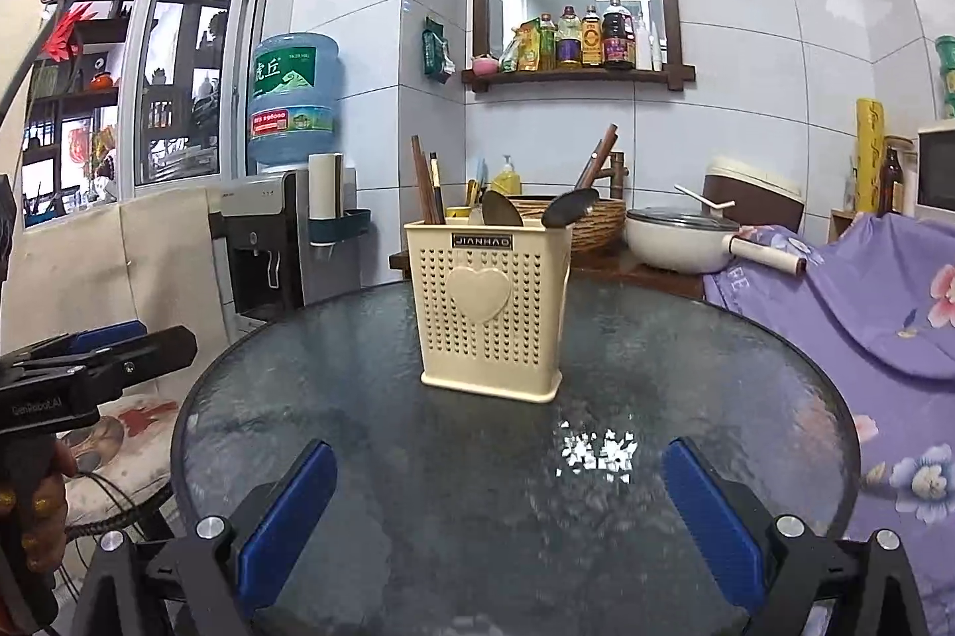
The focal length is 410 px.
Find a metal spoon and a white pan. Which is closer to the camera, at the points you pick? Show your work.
Metal spoon: at (573, 205), depth ≈ 28.6 cm
White pan: at (684, 243), depth ≈ 79.9 cm
Depths: 28.6 < 79.9
Answer: metal spoon
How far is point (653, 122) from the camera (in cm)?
111.8
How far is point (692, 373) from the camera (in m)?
0.413
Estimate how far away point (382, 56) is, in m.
0.954
